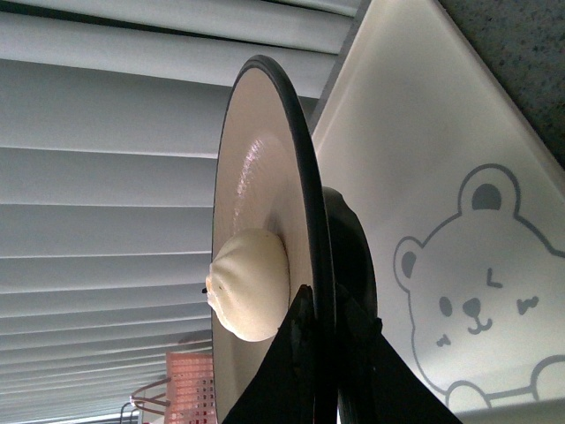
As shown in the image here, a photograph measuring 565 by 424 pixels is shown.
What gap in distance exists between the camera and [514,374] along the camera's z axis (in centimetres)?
14.3

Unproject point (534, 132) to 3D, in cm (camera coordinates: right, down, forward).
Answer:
(9.6, -3.2, 13.3)

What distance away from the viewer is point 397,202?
22.9 cm

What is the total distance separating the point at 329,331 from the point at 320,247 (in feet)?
0.063

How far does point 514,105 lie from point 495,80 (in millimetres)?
16

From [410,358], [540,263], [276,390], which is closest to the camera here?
[276,390]

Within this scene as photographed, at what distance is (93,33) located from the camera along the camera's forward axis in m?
0.288

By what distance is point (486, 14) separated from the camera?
0.541 ft

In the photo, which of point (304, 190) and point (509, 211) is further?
point (509, 211)

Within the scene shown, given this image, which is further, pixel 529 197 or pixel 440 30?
pixel 440 30

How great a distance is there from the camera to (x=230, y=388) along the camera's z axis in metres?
0.233

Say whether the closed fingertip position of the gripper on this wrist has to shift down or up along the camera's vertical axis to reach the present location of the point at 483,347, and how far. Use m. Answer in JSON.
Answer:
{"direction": "down", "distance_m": 0.037}

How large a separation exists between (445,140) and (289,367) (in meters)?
0.163

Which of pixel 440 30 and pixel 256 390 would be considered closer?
pixel 256 390

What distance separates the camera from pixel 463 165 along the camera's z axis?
0.175m

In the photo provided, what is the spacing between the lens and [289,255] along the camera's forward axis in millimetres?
170

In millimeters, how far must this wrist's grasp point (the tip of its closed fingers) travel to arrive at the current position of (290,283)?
67

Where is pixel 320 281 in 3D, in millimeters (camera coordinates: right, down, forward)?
(9, 15, 81)

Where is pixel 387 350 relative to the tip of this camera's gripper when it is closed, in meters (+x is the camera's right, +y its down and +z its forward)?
(0.014, 0.005, -0.029)

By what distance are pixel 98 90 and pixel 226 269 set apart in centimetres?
28.6

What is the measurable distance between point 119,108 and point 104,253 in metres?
0.321

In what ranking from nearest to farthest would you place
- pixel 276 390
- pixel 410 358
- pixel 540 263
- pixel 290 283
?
1. pixel 276 390
2. pixel 540 263
3. pixel 290 283
4. pixel 410 358

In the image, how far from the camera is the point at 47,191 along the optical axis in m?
0.449

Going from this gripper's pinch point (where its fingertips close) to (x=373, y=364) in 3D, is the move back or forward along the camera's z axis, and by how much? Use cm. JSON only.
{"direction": "back", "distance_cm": 3.3}

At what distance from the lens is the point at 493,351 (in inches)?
6.05

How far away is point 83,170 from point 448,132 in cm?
42.7

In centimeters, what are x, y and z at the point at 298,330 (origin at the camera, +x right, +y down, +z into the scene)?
(0.3, 2.5, 7.6)
